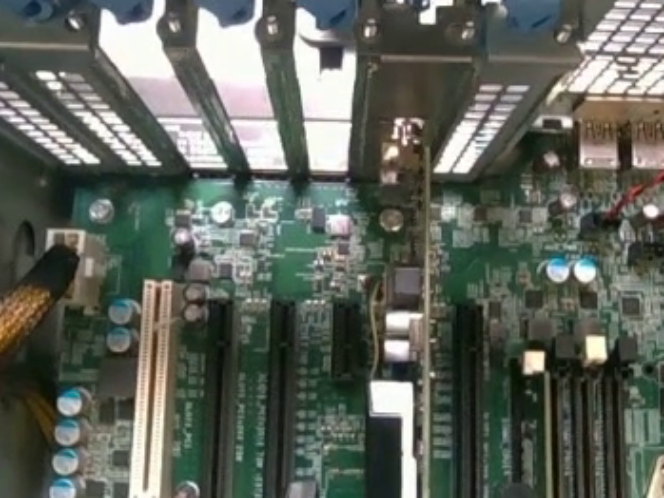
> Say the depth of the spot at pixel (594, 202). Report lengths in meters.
0.260 m from the camera.
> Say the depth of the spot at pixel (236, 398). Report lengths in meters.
0.250 m from the camera.
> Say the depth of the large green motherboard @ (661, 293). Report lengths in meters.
0.256 m from the camera.
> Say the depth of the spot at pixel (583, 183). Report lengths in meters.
0.260 m from the camera.
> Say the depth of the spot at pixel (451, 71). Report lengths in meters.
0.163 m from the camera.
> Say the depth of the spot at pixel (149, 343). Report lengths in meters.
0.240 m from the camera.
